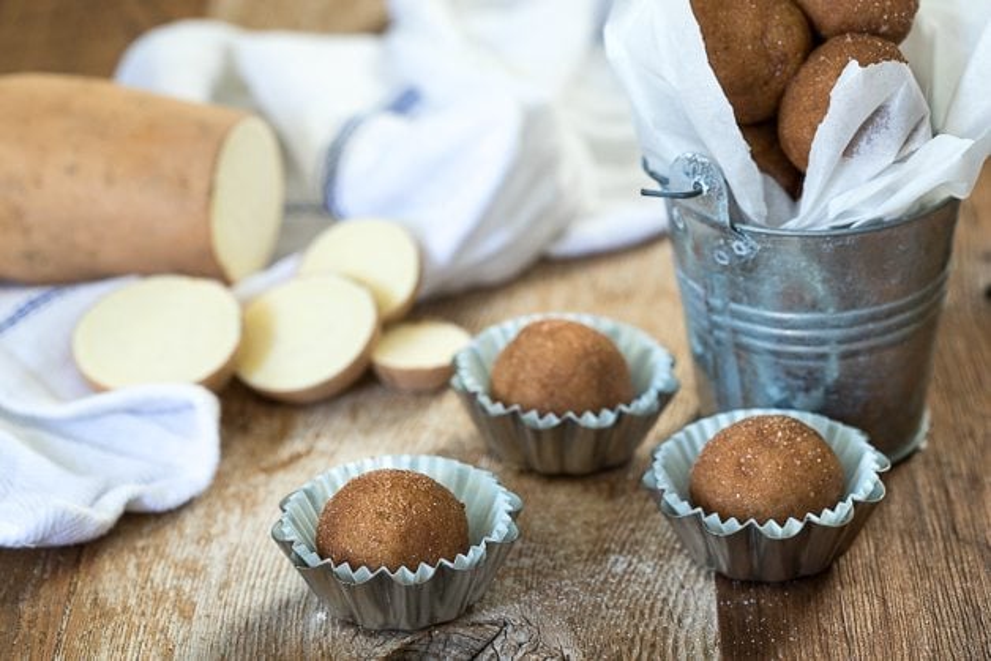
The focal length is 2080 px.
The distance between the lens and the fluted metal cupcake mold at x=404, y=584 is 561 millimetres.
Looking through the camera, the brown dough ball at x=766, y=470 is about 583 millimetres away.
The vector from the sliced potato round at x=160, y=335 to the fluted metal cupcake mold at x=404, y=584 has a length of 185 millimetres.
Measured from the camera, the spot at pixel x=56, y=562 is 624 millimetres away.
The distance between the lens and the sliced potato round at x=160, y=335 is 708 millimetres.
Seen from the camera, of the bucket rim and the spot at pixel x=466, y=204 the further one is the spot at pixel x=466, y=204.
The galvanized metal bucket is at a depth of 614 millimetres.
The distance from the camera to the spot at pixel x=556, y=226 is 800 millimetres.
